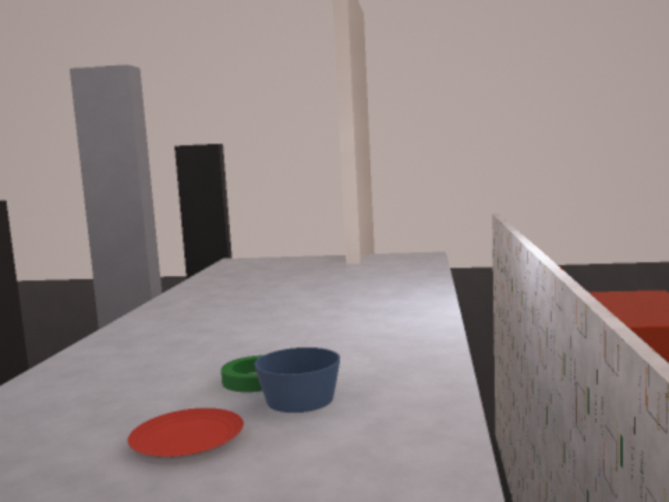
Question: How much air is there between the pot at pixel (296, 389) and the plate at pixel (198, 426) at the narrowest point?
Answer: about 5 cm

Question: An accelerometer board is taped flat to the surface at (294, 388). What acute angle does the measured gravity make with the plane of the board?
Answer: about 12°

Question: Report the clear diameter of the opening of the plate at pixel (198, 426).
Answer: about 14 cm

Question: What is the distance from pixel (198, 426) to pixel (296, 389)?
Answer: about 14 cm

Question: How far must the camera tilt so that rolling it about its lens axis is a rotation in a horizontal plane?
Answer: about 81°

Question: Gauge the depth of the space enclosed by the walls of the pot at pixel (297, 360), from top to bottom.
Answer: about 6 cm

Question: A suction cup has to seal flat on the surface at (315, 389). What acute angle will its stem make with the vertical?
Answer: about 77°

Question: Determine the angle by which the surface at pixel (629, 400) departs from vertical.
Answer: about 0°

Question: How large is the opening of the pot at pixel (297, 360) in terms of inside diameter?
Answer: about 12 cm

